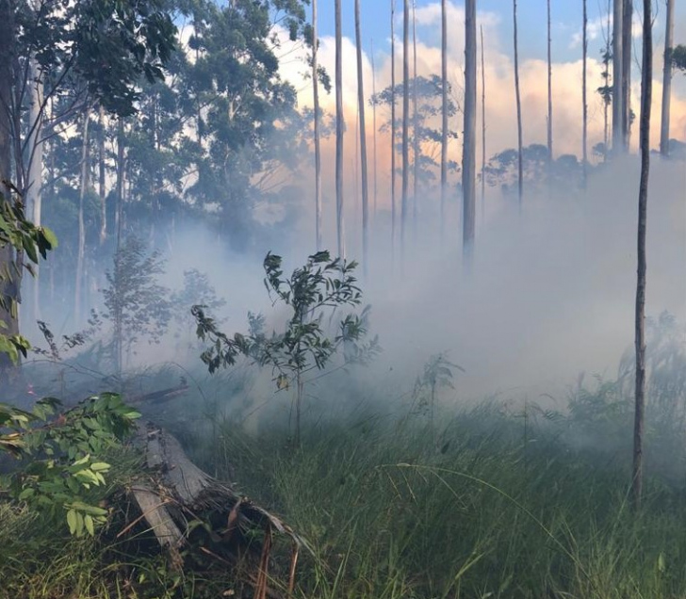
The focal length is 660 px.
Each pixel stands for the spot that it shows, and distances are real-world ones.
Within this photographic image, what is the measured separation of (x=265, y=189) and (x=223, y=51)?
7787mm

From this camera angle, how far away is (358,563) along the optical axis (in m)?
3.41

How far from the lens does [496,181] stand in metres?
48.8

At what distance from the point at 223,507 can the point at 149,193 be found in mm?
30402

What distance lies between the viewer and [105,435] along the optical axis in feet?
9.85

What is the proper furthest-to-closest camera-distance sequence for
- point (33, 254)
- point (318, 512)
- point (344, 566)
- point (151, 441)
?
point (151, 441) > point (318, 512) > point (344, 566) > point (33, 254)

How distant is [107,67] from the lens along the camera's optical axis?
8.09 m

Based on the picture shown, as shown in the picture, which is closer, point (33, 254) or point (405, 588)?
point (33, 254)

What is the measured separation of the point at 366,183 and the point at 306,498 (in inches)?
1010

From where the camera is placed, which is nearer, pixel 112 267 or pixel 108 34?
pixel 108 34

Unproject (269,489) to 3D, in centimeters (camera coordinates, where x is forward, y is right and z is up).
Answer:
(473, -53, -135)

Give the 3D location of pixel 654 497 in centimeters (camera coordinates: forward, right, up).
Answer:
(500, 235, -150)

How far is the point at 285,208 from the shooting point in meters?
36.4

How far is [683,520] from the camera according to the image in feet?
15.2

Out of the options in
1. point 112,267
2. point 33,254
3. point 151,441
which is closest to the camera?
point 33,254

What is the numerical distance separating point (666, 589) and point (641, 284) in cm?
195

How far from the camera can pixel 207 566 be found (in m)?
3.56

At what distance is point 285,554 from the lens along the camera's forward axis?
375 centimetres

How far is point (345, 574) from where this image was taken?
3.42 m

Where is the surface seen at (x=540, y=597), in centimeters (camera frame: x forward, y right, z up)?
(344, 102, -155)

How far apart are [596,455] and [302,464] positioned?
9.39ft

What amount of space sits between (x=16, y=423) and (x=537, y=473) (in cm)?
371
